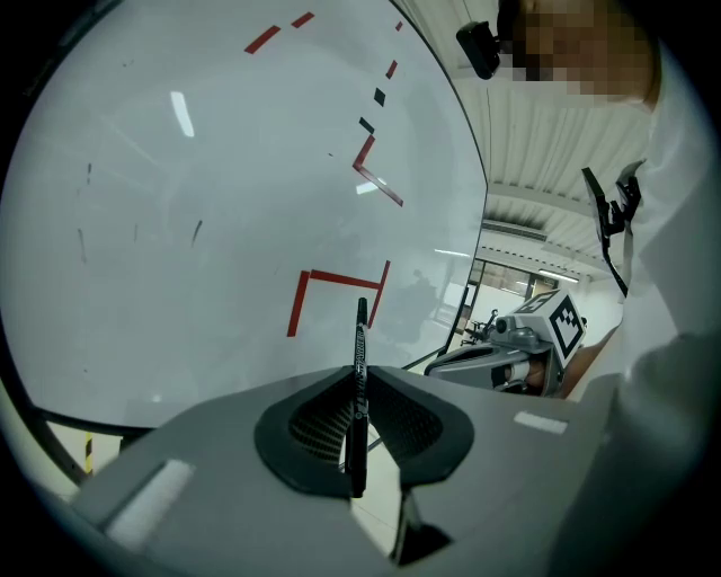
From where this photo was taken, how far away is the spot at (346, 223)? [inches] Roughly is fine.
8
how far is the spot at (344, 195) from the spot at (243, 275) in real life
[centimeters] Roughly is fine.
14
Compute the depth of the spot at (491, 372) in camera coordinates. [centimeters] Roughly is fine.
13
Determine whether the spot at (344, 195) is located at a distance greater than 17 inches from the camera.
No.
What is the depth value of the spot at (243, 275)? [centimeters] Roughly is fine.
14
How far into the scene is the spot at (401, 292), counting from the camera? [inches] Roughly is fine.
13
